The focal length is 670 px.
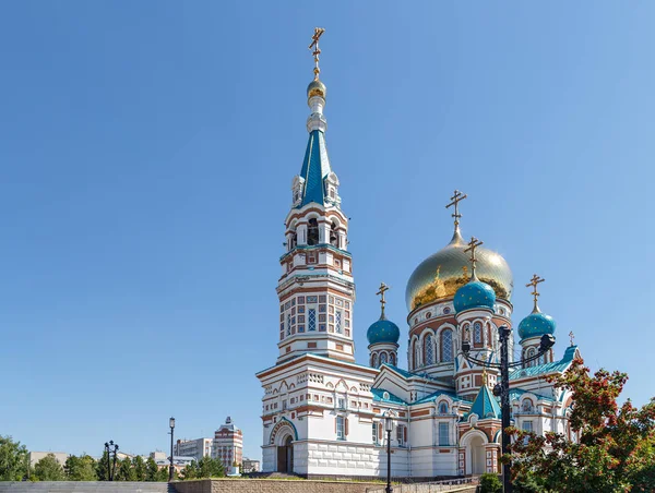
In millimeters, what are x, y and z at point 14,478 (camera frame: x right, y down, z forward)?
(-17555, 13021, 37406)

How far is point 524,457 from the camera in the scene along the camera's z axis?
16281 mm

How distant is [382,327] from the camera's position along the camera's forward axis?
159 feet

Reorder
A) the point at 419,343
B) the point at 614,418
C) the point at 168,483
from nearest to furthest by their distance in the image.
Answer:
the point at 614,418 → the point at 168,483 → the point at 419,343

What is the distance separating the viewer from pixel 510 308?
151 ft

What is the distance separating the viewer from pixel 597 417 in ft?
50.6

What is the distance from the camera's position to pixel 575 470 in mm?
14758

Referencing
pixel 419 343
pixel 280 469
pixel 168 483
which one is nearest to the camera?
pixel 168 483

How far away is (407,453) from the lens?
120 feet

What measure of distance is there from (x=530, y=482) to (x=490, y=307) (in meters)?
22.4

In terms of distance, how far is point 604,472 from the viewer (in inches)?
570

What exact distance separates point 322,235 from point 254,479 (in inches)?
523

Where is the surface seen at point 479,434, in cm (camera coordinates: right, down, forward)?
(791, 978, 3459)

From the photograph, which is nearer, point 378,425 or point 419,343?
point 378,425

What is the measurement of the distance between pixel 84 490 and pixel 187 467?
26.8m

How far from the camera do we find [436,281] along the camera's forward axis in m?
45.2

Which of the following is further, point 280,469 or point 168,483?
point 280,469

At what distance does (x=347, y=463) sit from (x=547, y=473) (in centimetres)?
1698

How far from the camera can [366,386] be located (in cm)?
3316

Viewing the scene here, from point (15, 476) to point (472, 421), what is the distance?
25750mm

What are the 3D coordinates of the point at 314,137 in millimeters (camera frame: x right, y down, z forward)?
(-693, -5995, 36781)

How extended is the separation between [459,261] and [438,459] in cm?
1422

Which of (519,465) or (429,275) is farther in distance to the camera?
(429,275)
